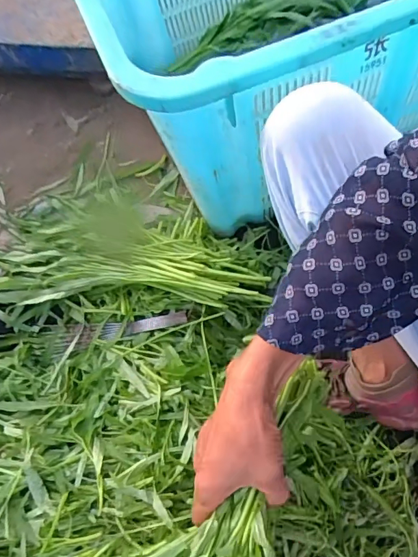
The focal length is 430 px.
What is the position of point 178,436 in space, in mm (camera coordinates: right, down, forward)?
(-35, 230, 611)

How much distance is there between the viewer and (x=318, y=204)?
16.99 inches

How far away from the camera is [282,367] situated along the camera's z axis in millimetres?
347

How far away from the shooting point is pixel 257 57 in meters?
0.46

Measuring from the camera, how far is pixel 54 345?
30.08 inches

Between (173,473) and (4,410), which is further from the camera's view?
(4,410)

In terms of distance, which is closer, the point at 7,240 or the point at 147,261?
the point at 147,261

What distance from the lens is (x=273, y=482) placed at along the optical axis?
333 mm

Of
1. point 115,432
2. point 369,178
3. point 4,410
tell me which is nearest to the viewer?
point 369,178

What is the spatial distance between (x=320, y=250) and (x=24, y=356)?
22.41 inches

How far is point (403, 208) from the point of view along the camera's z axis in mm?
310

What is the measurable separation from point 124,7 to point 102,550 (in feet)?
2.79

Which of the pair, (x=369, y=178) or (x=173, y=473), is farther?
(x=173, y=473)

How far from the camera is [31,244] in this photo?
2.704ft

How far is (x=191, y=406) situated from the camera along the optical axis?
62.3 cm

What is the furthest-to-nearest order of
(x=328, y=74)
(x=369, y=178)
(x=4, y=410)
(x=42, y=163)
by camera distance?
(x=42, y=163)
(x=4, y=410)
(x=328, y=74)
(x=369, y=178)

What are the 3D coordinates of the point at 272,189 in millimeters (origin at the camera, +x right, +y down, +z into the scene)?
(77, -91, 479)

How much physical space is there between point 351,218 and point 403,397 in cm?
36.4

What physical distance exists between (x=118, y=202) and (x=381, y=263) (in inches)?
24.02

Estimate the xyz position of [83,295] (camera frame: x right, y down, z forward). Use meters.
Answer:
(-0.183, 0.037, 0.754)

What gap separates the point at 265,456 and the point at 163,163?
66.8cm

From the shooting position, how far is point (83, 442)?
61.6cm

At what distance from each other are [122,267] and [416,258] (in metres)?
0.51
